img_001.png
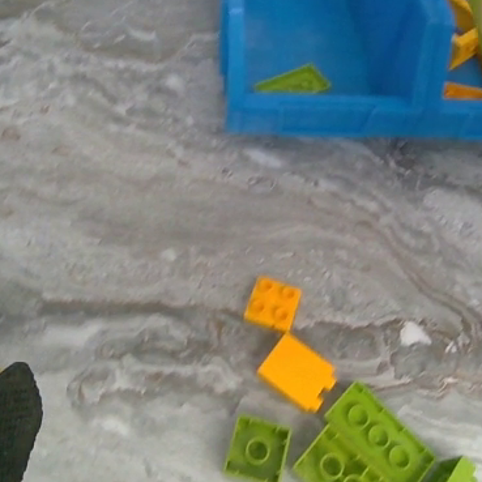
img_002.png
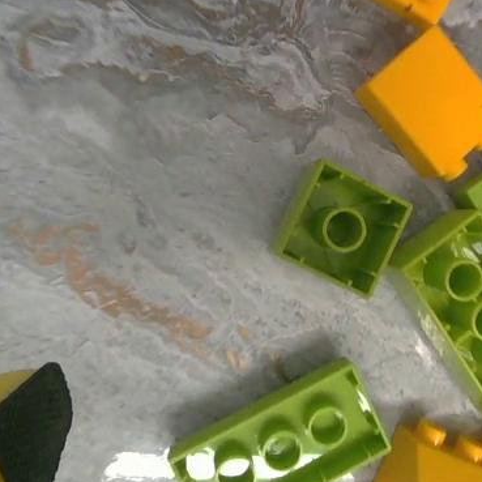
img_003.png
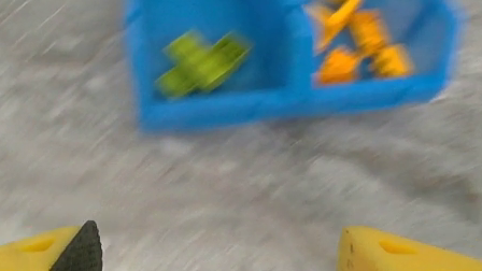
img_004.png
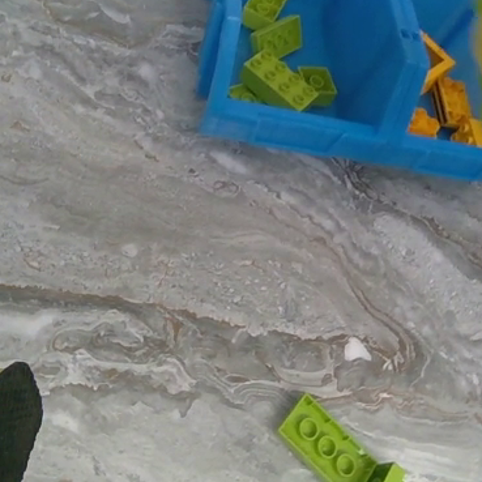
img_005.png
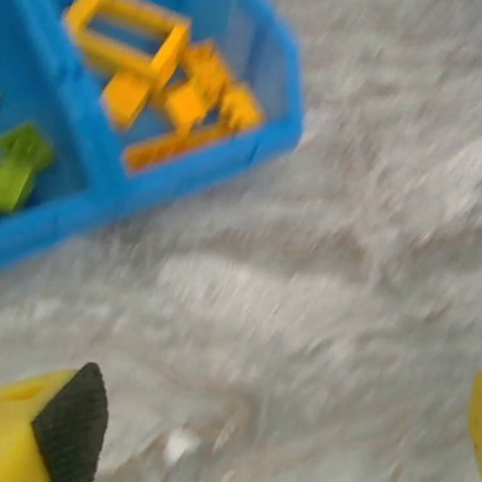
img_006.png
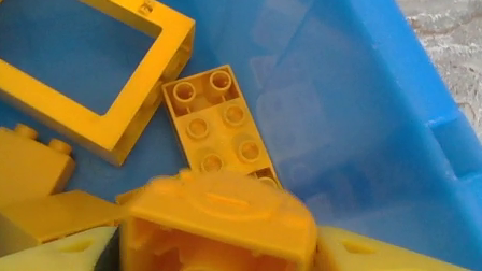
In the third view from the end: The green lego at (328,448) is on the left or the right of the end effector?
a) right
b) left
a)

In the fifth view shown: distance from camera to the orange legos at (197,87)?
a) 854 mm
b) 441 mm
b)

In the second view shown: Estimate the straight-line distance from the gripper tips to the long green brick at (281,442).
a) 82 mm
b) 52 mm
a)

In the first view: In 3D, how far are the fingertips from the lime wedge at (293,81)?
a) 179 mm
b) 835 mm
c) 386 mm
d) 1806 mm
c)

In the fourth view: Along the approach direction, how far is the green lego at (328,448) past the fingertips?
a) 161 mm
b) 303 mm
a)

